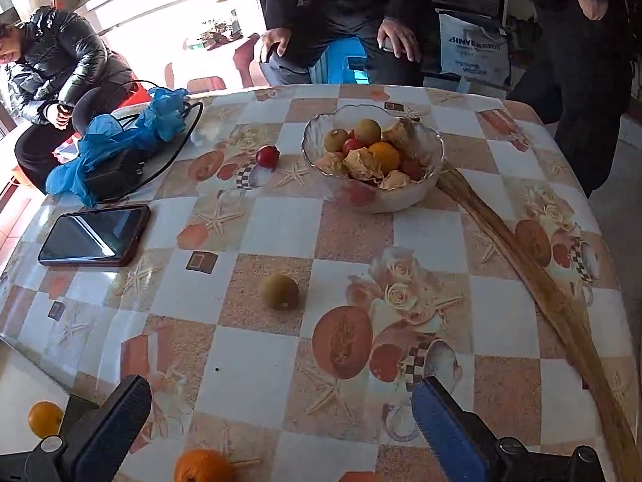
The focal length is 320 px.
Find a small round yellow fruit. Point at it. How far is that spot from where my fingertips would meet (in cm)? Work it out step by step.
Where the fingertips would meet: at (282, 374), depth ≈ 12.9 cm
Small round yellow fruit: at (277, 289), depth ≈ 21.3 cm
Ahead = object depth − fingertip depth = 21.3 − 12.9 = 8.4 cm
Right of the fingertips ≈ -0.3 cm
Down from the fingertips ≈ -3.5 cm
Total distance = √(ahead² + right² + down²) = √(8.4² + (-0.3)² + (-3.5)²) = 9.1 cm
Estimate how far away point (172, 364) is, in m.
0.22
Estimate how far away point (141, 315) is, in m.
0.25
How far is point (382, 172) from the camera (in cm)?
23.5
